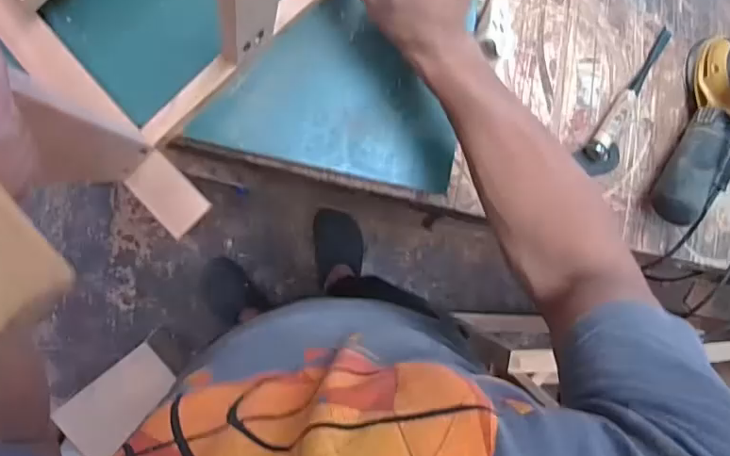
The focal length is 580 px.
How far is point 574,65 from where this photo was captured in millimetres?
608

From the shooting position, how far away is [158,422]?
1.084 ft

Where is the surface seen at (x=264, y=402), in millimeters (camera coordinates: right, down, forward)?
(-60, 112, 353)

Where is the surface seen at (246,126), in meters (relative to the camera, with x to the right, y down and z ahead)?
(-0.105, -0.090, 0.504)

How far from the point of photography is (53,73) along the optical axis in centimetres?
44.9

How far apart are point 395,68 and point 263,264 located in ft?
2.90

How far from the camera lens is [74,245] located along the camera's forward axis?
4.288ft

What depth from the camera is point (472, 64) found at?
0.43 metres

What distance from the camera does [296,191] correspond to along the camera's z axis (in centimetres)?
132.2

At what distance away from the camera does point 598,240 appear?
378mm

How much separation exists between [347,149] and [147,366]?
0.85m

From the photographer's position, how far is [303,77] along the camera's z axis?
51.3cm

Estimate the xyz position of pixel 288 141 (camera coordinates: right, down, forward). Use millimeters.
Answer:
(-68, -77, 512)

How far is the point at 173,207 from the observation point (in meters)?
0.47
